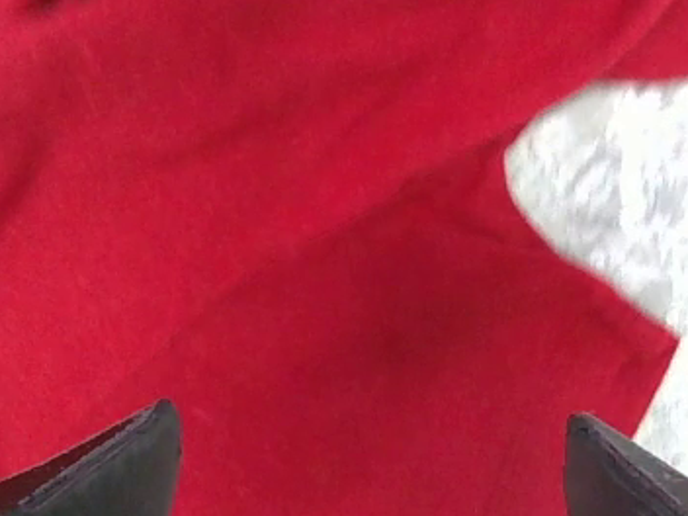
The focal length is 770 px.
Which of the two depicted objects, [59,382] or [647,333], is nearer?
[59,382]

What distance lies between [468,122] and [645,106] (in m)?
0.069

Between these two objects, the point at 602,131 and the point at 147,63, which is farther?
the point at 602,131

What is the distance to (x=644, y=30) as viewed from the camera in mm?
246

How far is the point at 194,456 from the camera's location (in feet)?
0.825

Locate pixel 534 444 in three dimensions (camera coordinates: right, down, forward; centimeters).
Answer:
(6.9, 6.7, 26.7)

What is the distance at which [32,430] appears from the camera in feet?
0.801

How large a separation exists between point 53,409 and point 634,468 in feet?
0.637

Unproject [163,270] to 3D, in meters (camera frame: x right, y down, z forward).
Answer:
(-0.057, 0.005, 0.249)

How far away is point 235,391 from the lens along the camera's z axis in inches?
9.97

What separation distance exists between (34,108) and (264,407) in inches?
4.54

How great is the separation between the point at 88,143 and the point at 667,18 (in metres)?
0.194

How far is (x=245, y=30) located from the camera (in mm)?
247

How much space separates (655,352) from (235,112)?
169 millimetres

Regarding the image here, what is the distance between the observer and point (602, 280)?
266 mm

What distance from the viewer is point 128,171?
24.6 cm

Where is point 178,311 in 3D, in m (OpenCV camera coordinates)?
(-0.053, 0.018, 0.250)

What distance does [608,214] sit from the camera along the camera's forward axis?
0.274m

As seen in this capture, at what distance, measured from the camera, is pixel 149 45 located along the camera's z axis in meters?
0.242

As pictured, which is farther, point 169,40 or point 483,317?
point 483,317

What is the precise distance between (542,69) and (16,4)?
0.541 feet
